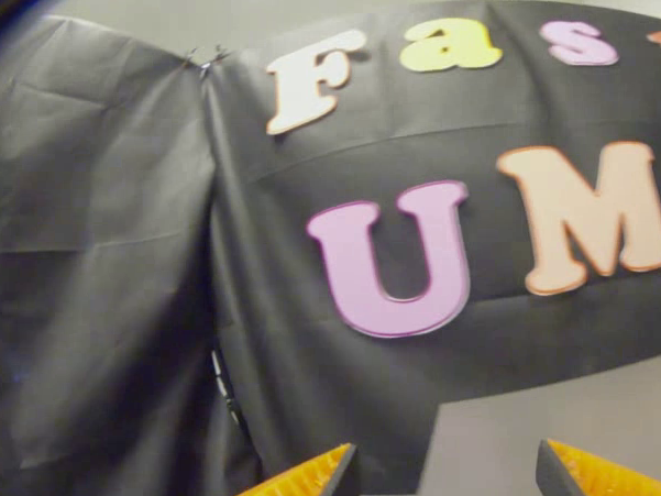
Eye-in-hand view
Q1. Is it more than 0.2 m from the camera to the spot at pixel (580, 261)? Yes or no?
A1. yes

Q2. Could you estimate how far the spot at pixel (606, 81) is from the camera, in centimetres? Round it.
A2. 46 cm

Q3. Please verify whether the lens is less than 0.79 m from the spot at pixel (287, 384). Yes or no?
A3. yes

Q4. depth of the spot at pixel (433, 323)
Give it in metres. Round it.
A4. 0.52 m

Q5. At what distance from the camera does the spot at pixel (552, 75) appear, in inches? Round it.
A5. 20 in

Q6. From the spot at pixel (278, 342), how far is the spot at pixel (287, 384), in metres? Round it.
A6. 0.09 m

